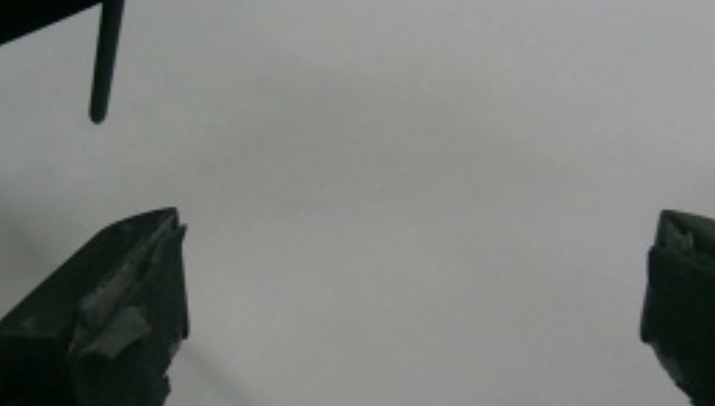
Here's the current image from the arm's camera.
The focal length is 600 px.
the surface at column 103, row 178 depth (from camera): 30.5 centimeters.
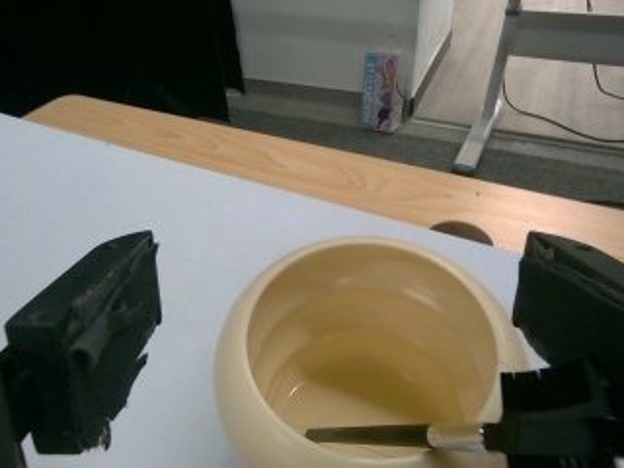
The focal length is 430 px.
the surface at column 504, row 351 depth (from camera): 12.6 centimeters.
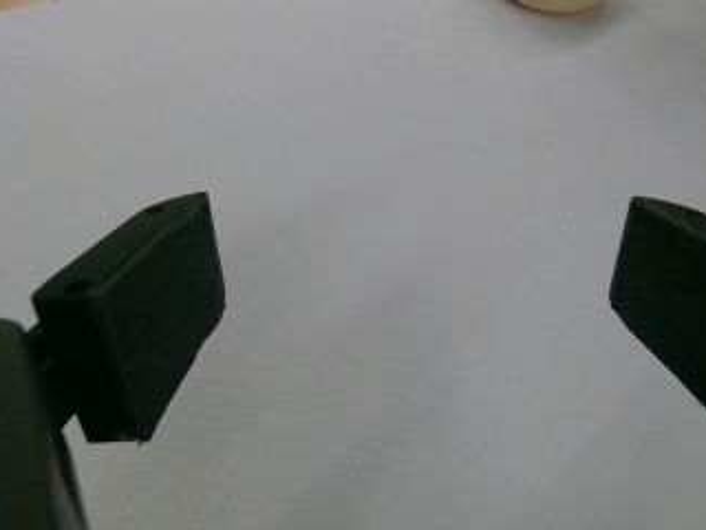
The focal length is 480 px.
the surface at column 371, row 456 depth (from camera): 18.6 centimeters.
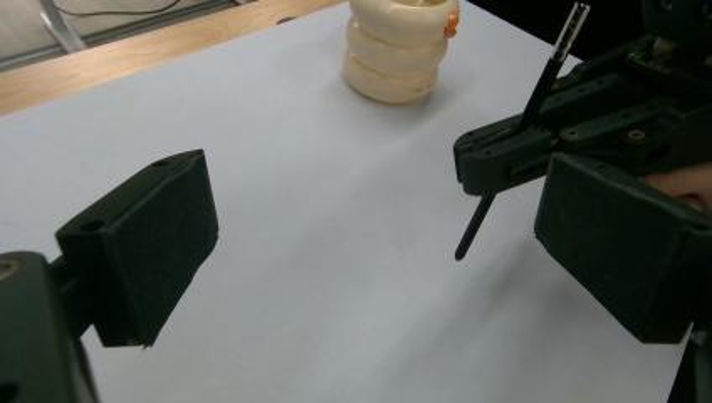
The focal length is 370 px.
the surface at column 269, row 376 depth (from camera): 21.3 centimeters.
